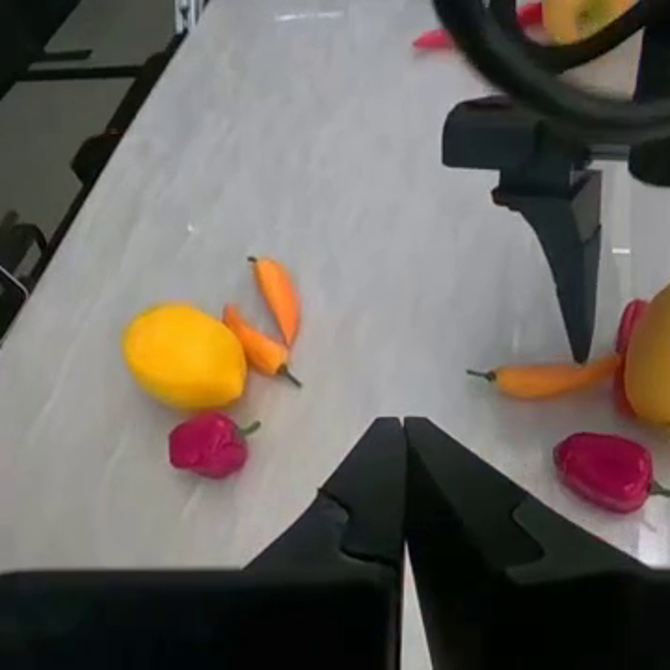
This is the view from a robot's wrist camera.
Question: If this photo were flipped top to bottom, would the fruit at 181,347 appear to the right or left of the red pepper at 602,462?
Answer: left

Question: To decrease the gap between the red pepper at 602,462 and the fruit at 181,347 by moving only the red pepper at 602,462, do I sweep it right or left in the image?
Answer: left

